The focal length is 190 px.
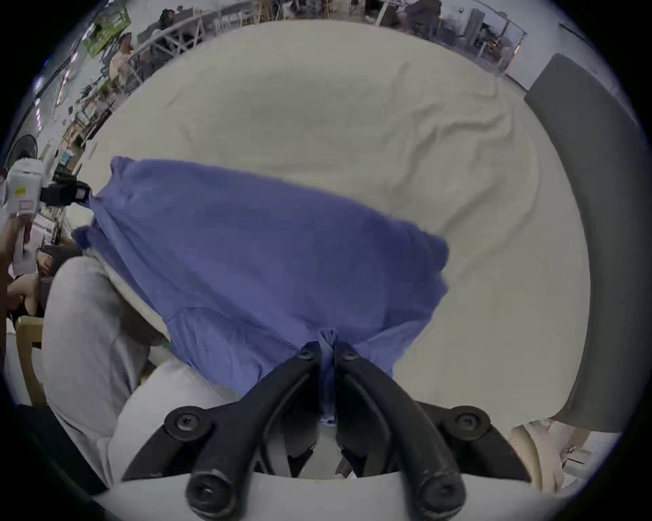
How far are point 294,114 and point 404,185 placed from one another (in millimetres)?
185

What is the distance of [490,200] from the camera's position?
0.20m

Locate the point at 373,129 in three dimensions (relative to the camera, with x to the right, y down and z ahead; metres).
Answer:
(0.064, -0.177, 0.218)

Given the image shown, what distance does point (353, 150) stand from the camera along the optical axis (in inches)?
8.19

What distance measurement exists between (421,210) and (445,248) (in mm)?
54

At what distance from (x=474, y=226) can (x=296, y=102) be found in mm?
307

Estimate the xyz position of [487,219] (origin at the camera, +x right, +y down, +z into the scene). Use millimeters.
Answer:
(212, -54, 192)

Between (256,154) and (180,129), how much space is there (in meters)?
0.21

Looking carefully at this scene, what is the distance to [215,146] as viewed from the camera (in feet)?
0.69

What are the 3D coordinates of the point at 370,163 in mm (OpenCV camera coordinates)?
(52, -113, 203)

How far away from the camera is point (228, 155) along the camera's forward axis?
0.20 metres

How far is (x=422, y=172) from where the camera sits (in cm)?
20.3

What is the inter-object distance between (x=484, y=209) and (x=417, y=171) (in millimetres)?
108

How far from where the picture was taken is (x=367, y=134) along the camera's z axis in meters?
0.21

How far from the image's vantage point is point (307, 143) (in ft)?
0.69

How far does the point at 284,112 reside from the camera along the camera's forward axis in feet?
0.74

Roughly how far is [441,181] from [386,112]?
139 mm

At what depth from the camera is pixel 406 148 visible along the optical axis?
0.21m
